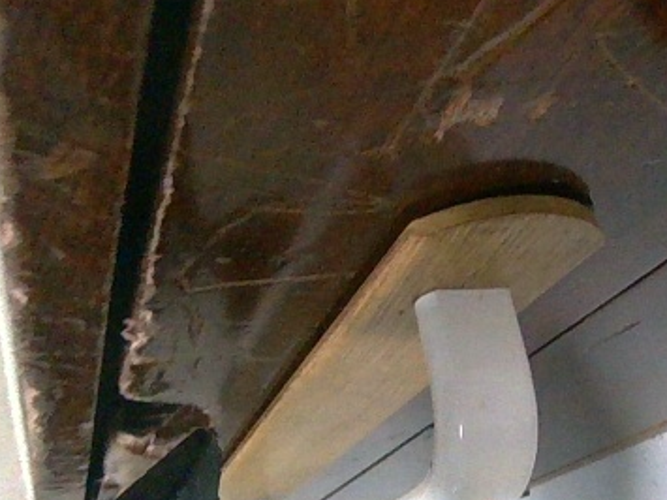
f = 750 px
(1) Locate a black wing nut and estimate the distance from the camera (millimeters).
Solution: I can't find the black wing nut in this picture.
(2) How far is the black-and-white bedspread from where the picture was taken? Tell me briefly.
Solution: I can't spot any black-and-white bedspread.
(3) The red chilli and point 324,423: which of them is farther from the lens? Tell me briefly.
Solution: I'd need a view that shows the red chilli, and this one doesn't.
